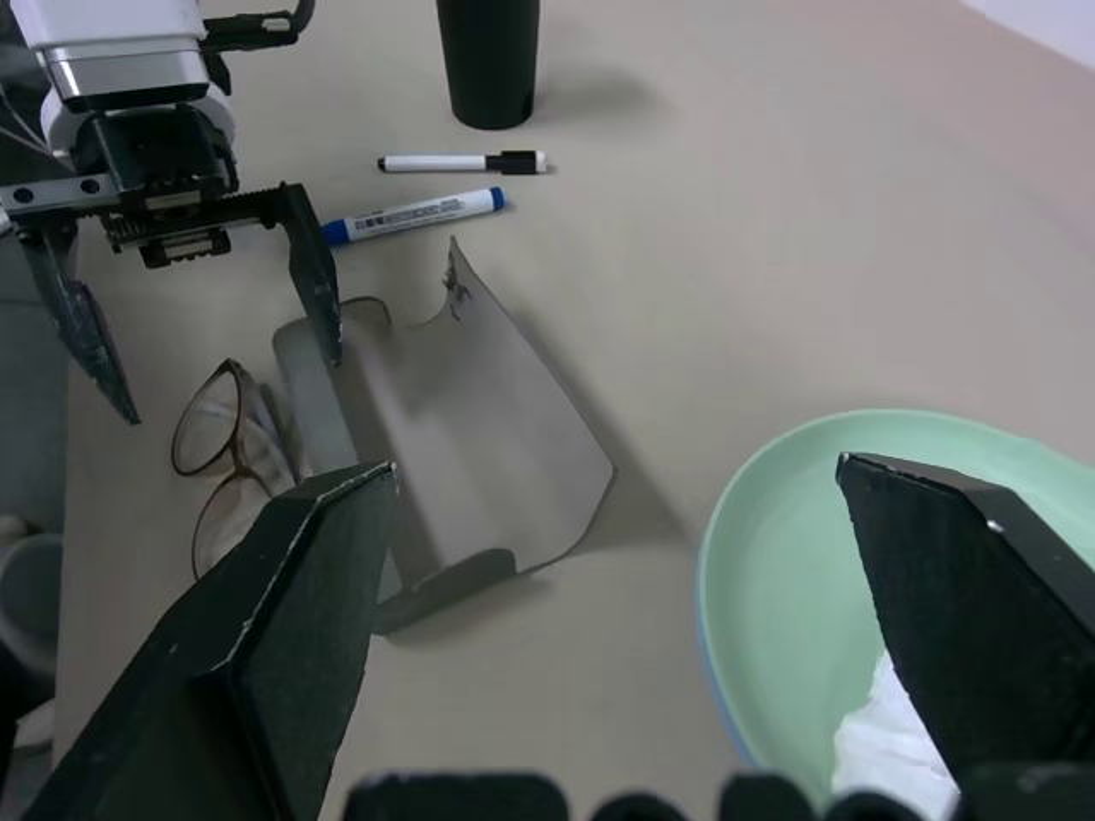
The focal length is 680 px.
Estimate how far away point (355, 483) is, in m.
0.090
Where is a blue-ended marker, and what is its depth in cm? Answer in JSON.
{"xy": [485, 200], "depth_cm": 37.7}
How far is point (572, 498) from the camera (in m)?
0.269
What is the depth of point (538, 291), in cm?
34.2
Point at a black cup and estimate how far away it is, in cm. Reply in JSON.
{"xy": [488, 35], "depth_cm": 40.9}
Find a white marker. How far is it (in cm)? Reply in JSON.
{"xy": [510, 161], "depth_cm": 40.0}
